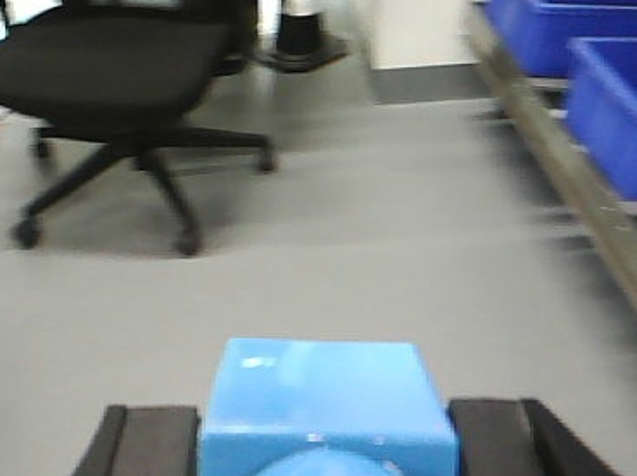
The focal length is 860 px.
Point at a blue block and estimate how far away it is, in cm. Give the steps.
Location: (328, 399)
Edge pixels: (201, 442), (456, 443)
Size in pixels = sqrt((456 - 201)**2 + (443 - 442)**2) = 255 px
Physical size ~ 3.0 cm
Distance from the camera = focal length * physical size / size in pixels = 860 * 3.0 / 255 = 10.1 cm
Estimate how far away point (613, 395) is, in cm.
156.2
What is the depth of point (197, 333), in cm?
171.1
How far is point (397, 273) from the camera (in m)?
1.85
